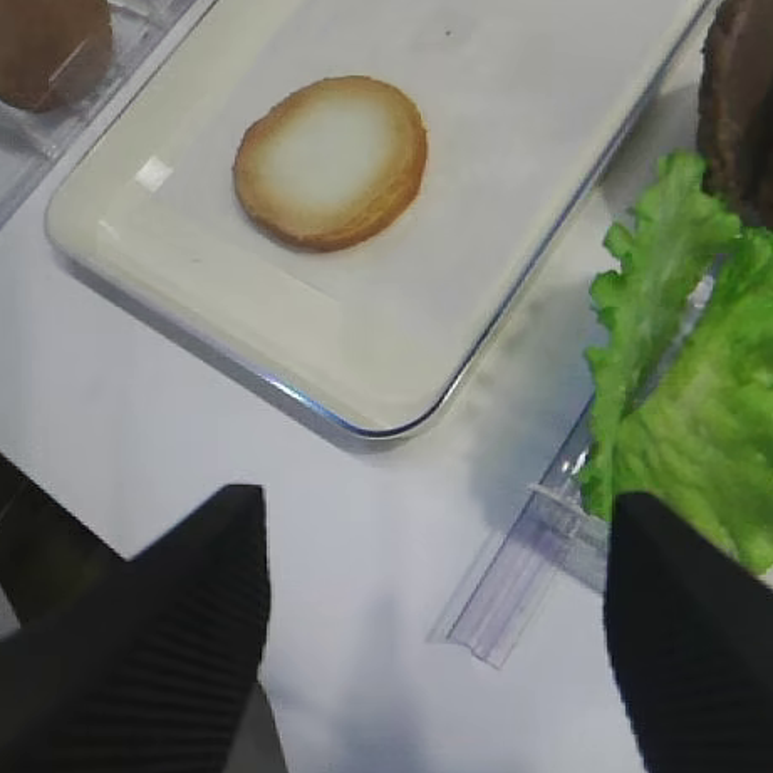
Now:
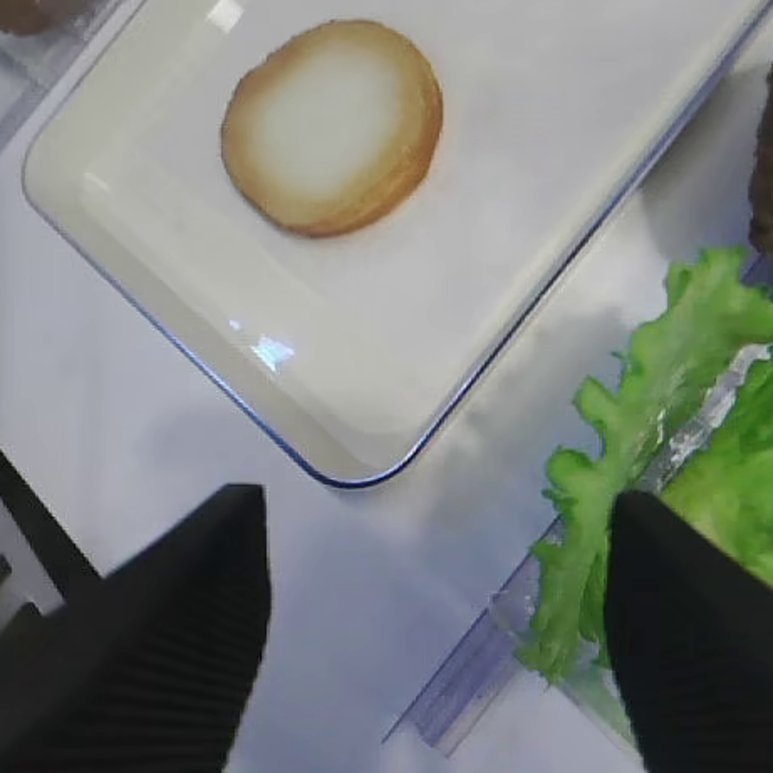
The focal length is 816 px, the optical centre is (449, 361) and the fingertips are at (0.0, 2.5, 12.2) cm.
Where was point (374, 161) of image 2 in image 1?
[375, 179]
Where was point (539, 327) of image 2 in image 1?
[530, 301]
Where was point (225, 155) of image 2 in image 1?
[238, 189]
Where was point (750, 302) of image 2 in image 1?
[712, 208]
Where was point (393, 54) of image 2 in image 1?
[382, 98]
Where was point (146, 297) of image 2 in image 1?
[174, 314]
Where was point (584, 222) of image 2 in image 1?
[558, 207]
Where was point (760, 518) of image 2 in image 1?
[748, 344]
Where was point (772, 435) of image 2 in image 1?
[748, 284]
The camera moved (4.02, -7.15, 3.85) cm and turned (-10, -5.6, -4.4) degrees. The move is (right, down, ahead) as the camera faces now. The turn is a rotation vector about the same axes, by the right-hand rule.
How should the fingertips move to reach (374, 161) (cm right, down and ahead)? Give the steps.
Match in image 1: (375, 179)
Lens distortion: small
With the camera's turn undone = (375, 179) rotated by (10, 5.6, 4.4) degrees = (474, 20)
Disparity in y = 20 - 161 = -141 px
Pixels from centre = 20 - 361 = -341 px
Depth = (focal length * move down - pixels from centre * move ahead) / disparity = (816 * (-7.15) - (-341) * 3.85) / (-141) = (-5834.4 - (-1312.85)) / (-141) = -4521.55 / (-141) = 32.1 cm
Right of the camera = (x - centre x) * depth / focal length = (374 - 449) * 32.1 / 816 = -3.0 cm
Down from the camera = (y - centre y) * depth / focal length = (161 - 361) * 32.1 / 816 = -7.9 cm
From the fingertips = (right, down, depth) - fingertips = (-3.0, -7.9, 32.1) - (0.0, 2.5, 12.2) = (-3.0, -10.4, 19.9) cm
Would the fingertips close on that exact spot? no
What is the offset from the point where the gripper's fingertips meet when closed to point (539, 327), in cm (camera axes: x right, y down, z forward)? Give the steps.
Match in image 1: (530, 301)
Lens distortion: small
With the camera's turn undone = (530, 301) rotated by (10, 5.6, 4.4) degrees = (625, 162)
Disparity in y = 162 - 327 = -165 px
Pixels from centre = 162 - 361 = -199 px
Depth = (focal length * move down - pixels from centre * move ahead) / disparity = (816 * (-7.15) - (-199) * 3.85) / (-165) = (-5834.4 - (-766.15)) / (-165) = -5068.25 / (-165) = 30.7 cm
Right of the camera = (x - centre x) * depth / focal length = (539 - 449) * 30.7 / 816 = 3.4 cm
Down from the camera = (y - centre y) * depth / focal length = (327 - 361) * 30.7 / 816 = -1.3 cm
From the fingertips = (right, down, depth) - fingertips = (3.4, -1.3, 30.7) - (0.0, 2.5, 12.2) = (3.4, -3.8, 18.5) cm
Would the fingertips close on that exact spot? no
